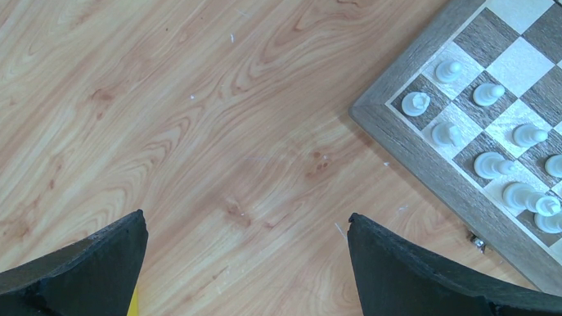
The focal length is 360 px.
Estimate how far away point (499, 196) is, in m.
0.257
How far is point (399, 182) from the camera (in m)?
0.296
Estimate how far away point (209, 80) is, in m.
0.327
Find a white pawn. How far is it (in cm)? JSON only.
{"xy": [492, 165], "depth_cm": 23.7}
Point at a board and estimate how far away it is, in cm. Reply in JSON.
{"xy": [510, 28], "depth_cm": 24.4}
